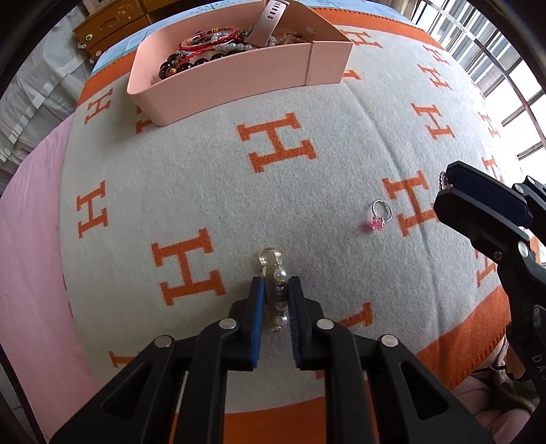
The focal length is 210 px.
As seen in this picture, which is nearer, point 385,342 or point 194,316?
point 385,342

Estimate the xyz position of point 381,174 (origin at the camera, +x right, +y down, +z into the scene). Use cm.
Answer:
(8.0, -4.2, 13.6)

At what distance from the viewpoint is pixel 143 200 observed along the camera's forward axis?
0.446 feet

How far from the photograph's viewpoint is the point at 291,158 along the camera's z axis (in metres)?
0.138

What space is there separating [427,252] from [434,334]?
7.0 cm

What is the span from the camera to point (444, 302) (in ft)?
0.395

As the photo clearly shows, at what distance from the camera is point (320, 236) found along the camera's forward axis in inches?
5.12

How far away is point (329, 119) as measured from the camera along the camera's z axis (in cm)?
14.2

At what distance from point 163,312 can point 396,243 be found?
170 mm

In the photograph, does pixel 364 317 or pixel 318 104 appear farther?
pixel 318 104

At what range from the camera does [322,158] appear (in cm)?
13.8

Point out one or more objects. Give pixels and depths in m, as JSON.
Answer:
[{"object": "pink stone", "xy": [379, 215], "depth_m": 0.131}, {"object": "pearl brooch pin", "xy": [277, 290], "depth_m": 0.123}, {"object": "box", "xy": [239, 73], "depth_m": 0.119}]

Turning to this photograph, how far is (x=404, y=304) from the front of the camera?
0.401 feet

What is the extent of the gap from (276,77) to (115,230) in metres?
0.176

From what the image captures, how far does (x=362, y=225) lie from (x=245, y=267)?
0.081 m

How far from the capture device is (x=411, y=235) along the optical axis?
0.129m

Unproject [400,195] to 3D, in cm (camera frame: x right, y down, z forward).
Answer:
(9.6, -2.7, 13.3)
